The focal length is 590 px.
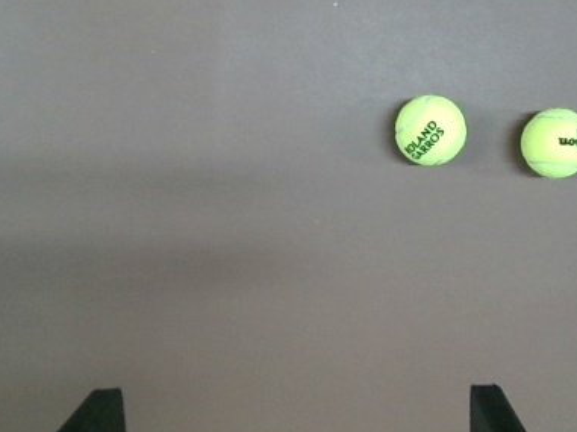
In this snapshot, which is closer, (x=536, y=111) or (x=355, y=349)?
(x=536, y=111)

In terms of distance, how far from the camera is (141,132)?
591mm

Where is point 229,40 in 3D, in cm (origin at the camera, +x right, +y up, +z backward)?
(-5.8, 17.3, -57.4)

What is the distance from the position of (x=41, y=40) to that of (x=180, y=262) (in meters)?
0.256

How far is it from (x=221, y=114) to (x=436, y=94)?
0.714ft

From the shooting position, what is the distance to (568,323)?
62.1cm

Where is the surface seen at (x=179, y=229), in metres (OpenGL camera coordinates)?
(-0.109, -0.013, -0.607)

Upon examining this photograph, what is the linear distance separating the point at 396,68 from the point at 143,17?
0.253 meters

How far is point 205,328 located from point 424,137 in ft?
0.978

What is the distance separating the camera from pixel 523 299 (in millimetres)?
617

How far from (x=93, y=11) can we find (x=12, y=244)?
0.806 feet

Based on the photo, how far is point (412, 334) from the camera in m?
0.624

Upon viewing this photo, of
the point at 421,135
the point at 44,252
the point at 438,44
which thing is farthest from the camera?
the point at 44,252

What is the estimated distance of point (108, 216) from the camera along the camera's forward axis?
1.987ft

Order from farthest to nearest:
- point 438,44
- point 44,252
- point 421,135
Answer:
1. point 44,252
2. point 438,44
3. point 421,135

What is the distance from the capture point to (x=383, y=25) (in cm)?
57.0

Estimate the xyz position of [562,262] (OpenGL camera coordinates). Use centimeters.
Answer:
(29.4, -5.1, -60.9)

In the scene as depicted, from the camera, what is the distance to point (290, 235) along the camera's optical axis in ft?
1.992

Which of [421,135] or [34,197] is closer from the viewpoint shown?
[421,135]

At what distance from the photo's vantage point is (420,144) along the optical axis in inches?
21.31

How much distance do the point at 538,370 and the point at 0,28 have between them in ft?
2.149

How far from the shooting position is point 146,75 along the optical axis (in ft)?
1.907

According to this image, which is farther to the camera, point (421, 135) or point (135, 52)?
point (135, 52)
